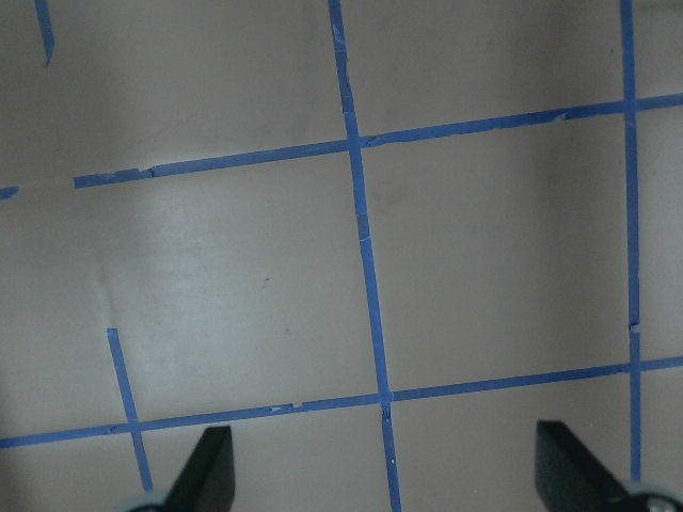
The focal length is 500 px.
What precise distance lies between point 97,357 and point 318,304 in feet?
0.713

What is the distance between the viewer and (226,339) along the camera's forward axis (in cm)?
46.6

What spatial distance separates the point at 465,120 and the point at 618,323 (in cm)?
23.6

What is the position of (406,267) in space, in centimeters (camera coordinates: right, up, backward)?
(5.6, -1.0, -45.0)

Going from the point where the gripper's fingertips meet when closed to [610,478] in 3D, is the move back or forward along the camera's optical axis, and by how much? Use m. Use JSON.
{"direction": "back", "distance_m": 0.048}

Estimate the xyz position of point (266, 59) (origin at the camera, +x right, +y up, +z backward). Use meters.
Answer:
(-0.065, 0.165, -0.416)

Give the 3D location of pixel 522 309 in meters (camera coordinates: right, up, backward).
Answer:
(0.164, -0.050, -0.457)

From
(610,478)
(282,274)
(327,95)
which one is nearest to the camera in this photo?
(610,478)

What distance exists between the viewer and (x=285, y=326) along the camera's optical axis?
463 millimetres

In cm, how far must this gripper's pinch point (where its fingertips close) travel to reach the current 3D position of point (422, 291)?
30.1

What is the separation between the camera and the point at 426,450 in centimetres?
48.6

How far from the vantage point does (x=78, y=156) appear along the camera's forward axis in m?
0.434

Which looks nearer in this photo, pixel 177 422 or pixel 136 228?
pixel 136 228

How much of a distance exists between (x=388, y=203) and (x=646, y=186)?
22.5 centimetres

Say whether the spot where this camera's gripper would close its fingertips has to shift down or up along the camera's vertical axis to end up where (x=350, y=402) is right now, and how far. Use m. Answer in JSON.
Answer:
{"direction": "down", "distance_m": 0.083}

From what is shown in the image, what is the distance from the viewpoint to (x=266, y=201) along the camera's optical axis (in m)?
0.440

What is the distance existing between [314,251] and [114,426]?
0.264 meters

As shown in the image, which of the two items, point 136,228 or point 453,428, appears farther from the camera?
point 453,428

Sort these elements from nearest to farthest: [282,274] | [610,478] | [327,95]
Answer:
[610,478] < [327,95] < [282,274]

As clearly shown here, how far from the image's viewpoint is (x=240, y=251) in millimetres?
449

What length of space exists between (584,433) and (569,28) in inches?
14.60

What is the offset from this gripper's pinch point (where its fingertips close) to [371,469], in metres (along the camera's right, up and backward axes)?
(0.016, -0.154, -0.331)

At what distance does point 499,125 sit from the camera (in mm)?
425

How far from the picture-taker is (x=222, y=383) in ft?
1.557

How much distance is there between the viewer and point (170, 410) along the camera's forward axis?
1.577ft

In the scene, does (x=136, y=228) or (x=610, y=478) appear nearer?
(x=610, y=478)

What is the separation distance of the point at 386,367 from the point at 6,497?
0.413 meters
